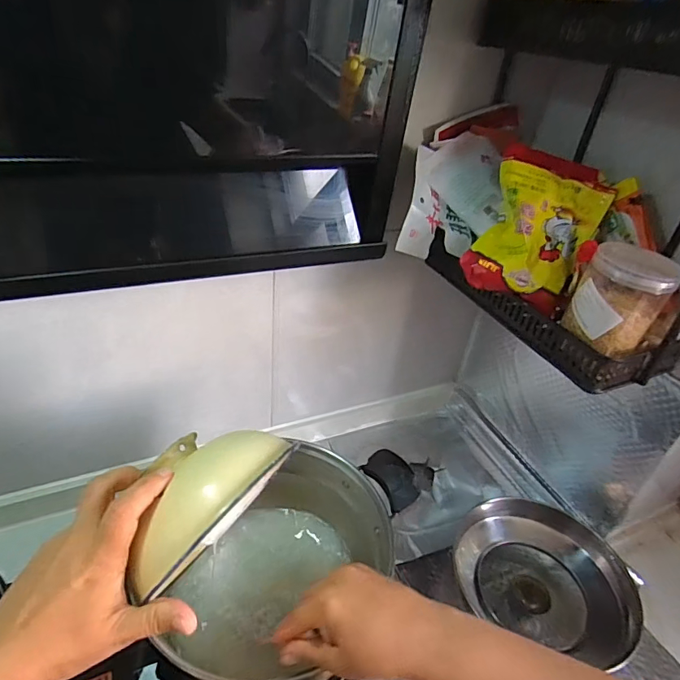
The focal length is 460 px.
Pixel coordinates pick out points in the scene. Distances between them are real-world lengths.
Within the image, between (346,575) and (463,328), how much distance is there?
693mm

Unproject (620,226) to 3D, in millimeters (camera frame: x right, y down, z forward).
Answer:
(352, -143, 573)

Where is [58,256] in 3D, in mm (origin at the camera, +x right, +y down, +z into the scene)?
(-690, -204, 1117)

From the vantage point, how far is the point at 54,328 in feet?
1.891

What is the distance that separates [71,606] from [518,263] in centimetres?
54.0

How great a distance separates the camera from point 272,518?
2.045 ft

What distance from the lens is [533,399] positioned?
0.815 m

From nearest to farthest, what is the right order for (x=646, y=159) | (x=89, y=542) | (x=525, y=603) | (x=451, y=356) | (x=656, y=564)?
(x=89, y=542)
(x=646, y=159)
(x=525, y=603)
(x=656, y=564)
(x=451, y=356)

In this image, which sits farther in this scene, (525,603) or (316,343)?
(316,343)

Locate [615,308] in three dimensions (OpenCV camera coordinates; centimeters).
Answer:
(29.4, -3.3, 48.7)

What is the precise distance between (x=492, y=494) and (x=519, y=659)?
545 millimetres

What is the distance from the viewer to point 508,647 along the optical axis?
0.310 meters

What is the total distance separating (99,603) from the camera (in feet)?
0.960

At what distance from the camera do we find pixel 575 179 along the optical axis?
590 mm

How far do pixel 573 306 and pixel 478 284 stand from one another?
113 mm

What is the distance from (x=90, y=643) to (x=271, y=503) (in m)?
0.336

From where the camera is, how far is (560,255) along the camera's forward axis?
56.8 cm

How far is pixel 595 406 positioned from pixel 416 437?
1.133ft

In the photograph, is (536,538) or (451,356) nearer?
(536,538)

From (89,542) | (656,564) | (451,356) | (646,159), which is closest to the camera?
(89,542)

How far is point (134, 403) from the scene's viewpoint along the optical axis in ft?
2.266

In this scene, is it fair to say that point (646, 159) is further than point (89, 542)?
Yes

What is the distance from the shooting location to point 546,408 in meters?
0.796
